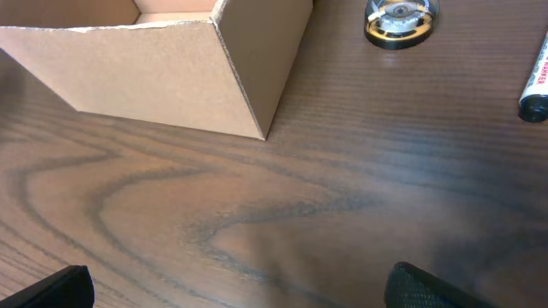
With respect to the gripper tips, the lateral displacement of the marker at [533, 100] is 0.158 meters to the right.
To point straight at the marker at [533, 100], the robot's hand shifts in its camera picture up.
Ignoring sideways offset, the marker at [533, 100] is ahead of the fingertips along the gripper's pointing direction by 0.096 meters.
